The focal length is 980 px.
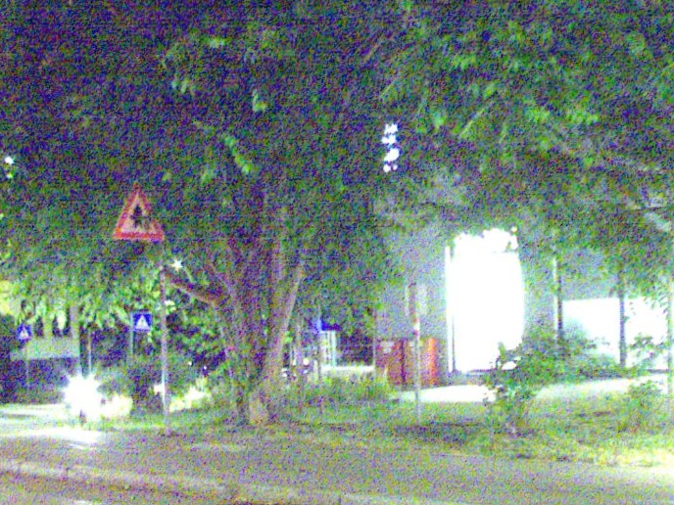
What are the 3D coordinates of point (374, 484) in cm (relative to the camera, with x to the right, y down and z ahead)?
(32, 201, 867)

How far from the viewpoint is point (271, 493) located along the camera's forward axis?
8.61 m

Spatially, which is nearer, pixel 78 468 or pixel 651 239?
pixel 78 468

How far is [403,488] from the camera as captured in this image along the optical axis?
8521 millimetres

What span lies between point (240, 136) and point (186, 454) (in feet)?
11.6

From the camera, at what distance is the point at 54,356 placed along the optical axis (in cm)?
4556

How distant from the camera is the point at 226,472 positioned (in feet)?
30.9

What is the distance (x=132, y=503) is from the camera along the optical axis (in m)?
8.53

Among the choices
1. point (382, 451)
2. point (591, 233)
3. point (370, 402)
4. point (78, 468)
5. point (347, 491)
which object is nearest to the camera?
point (347, 491)

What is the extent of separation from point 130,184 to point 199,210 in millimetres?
2251

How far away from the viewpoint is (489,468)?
937 cm

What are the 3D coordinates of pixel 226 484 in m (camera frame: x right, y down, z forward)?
(-1.02, 2.09, 8.89)

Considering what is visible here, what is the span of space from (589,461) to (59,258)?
8.00m

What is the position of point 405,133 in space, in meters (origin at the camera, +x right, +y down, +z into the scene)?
(0.75, -1.33, 11.79)

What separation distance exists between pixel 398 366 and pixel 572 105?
55.6 ft

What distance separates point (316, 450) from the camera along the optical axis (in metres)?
10.7

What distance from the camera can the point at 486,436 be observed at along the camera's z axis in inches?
461

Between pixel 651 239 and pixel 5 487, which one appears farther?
pixel 651 239

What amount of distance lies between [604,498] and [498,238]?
587 cm

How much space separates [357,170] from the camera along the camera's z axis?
10828mm

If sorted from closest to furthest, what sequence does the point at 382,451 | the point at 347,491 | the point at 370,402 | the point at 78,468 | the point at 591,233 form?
the point at 347,491, the point at 78,468, the point at 382,451, the point at 591,233, the point at 370,402

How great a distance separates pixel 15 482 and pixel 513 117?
6.07 meters
